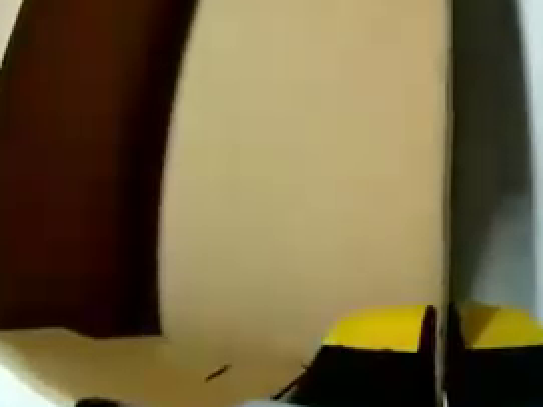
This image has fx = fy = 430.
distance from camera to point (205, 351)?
0.178 m

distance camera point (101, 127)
0.185 m

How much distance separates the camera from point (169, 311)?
0.198 m

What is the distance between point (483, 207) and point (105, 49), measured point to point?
0.180 m

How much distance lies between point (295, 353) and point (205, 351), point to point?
0.040 m

